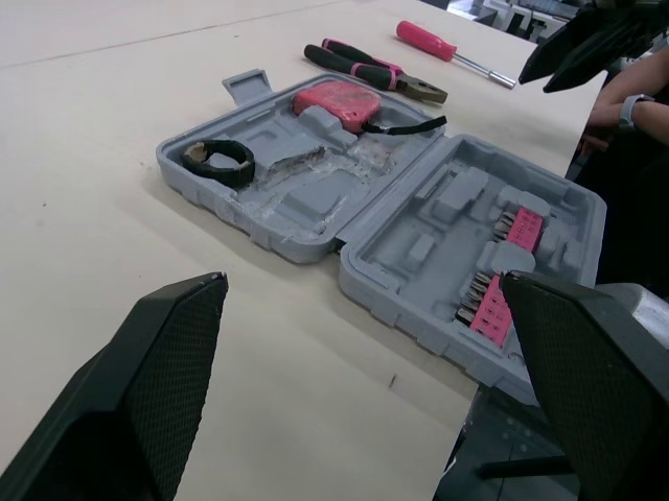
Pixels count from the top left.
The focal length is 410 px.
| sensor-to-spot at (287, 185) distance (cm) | 25.6 |
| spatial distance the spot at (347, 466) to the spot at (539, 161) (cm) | 32.6 |
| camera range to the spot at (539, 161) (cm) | 36.9 |
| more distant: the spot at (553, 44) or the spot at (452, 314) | spot at (553, 44) |
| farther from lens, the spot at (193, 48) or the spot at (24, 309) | spot at (193, 48) |
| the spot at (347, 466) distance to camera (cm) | 15.1 |
